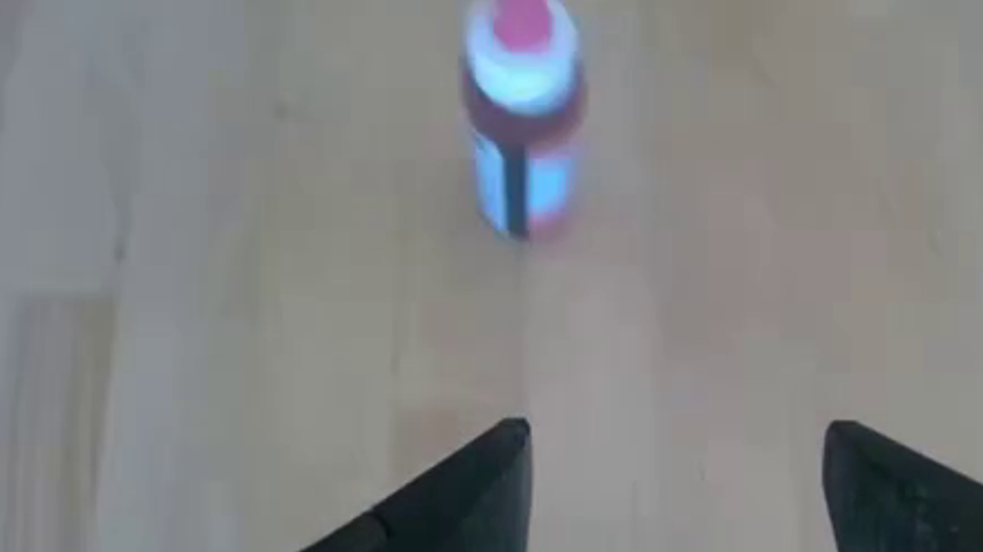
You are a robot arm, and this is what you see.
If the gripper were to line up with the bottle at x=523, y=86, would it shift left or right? Going by the photo, left.
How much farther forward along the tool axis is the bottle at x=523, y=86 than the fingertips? I'd say 9.8 cm.
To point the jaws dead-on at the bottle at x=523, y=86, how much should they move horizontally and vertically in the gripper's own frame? It's 3.0 cm to the left and 5.3 cm up.
